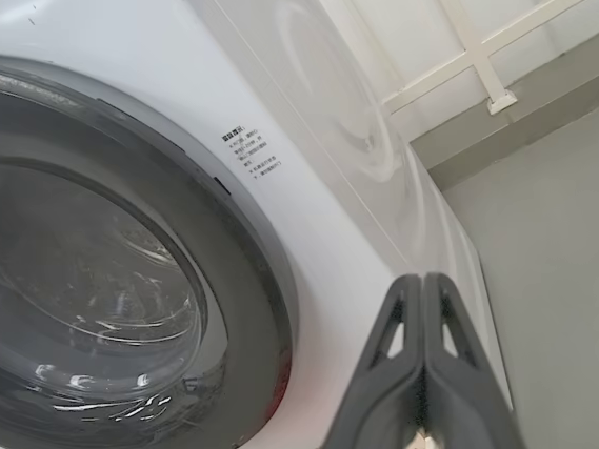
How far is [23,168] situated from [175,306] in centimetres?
19.7

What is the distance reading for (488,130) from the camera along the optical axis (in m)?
1.221

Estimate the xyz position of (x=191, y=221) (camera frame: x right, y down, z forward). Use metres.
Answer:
(-0.089, -0.002, 0.459)

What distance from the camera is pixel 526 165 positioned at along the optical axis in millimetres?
1122

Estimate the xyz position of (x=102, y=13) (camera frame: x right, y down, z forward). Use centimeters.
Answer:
(-14.2, -15.4, 42.0)

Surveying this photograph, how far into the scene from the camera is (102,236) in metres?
0.560

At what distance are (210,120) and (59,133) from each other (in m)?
0.108

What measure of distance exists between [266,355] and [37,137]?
10.38 inches

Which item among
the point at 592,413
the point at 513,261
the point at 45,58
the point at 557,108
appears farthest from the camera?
the point at 557,108

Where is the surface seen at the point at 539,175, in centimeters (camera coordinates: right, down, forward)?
(50.9, -11.0, 105.5)

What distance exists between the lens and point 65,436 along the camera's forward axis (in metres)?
0.643

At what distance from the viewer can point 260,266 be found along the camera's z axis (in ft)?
1.535

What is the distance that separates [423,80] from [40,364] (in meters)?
1.018

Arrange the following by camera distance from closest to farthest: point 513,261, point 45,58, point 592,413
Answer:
point 45,58 → point 592,413 → point 513,261

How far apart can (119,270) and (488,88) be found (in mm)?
1009

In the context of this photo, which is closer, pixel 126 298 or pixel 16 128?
pixel 16 128

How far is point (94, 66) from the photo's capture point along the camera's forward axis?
0.440 meters

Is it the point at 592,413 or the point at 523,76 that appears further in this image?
the point at 523,76

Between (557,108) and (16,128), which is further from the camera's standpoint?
(557,108)

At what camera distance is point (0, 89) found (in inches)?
16.22

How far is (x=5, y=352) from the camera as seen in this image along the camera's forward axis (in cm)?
64.9

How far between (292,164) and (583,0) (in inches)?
47.21

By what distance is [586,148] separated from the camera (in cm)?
101.8
